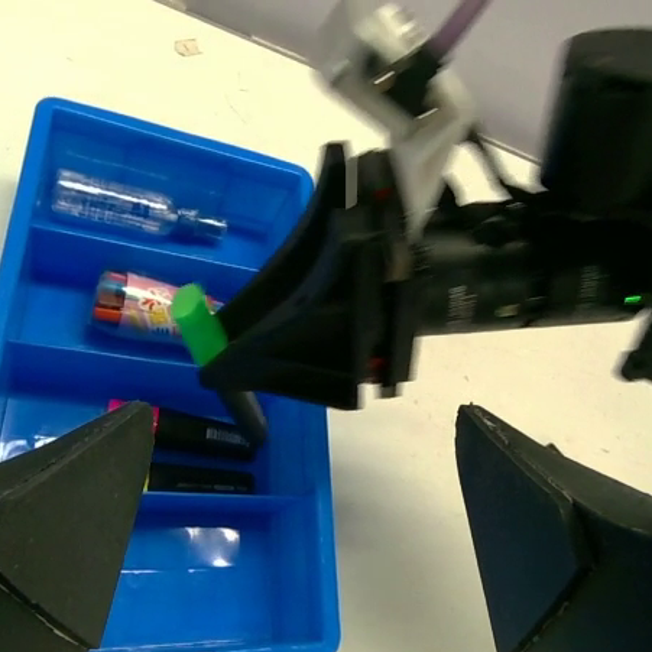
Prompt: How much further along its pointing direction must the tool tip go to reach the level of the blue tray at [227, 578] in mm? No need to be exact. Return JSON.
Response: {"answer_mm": 38}

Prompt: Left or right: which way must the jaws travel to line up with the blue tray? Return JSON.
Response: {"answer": "left"}

